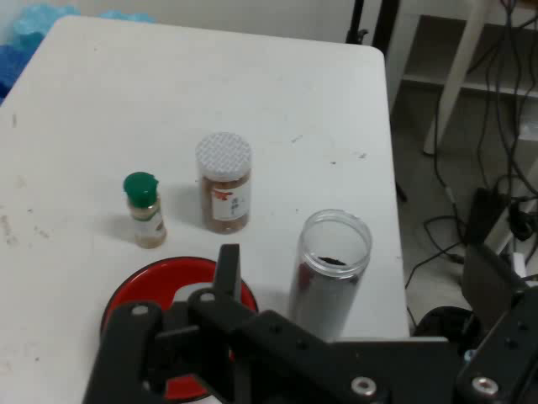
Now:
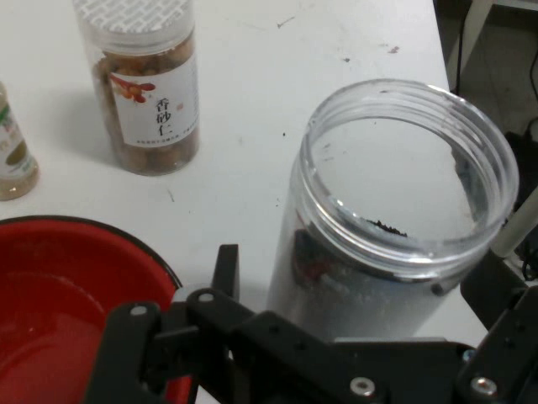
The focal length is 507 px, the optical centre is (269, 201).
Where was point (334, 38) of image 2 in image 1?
[326, 149]
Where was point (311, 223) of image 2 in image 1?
[304, 262]
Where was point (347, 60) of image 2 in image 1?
[334, 163]
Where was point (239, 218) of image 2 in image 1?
[272, 257]
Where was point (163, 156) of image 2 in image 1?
[231, 224]
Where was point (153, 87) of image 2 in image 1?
[231, 193]
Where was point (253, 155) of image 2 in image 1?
[279, 222]
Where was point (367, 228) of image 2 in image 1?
[320, 261]
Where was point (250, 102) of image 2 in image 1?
[277, 190]
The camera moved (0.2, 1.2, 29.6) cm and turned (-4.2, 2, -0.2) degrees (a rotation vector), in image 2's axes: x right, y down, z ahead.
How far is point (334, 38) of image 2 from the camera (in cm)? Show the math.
In image 1: (326, 149)
Lens distortion: small
With the camera's turn undone = (326, 149) rotated by (4.2, -2, 0.2) degrees = (309, 111)
Shift in y = 111 - 38 = 73 px
Pixels from centre = 111 - 201 = -90 px
Depth = (focal length · move down - pixels from centre · move ahead) / shift = (507 · 1.2 - (-90) · 29.6) / 73 = (608.4 - (-2664)) / 73 = 3272.4 / 73 = 44.8 cm
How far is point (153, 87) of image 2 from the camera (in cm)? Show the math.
In image 1: (231, 193)
Lens distortion: small
With the camera's turn undone = (231, 193) rotated by (4.2, -2, 0.2) degrees = (213, 155)
Shift in y = 155 - 87 = 68 px
Pixels from centre = 155 - 201 = -46 px
Depth = (focal length · move down - pixels from centre · move ahead) / shift = (507 · 1.2 - (-46) · 29.6) / 68 = (608.4 - (-1361.6)) / 68 = 1970 / 68 = 29.0 cm
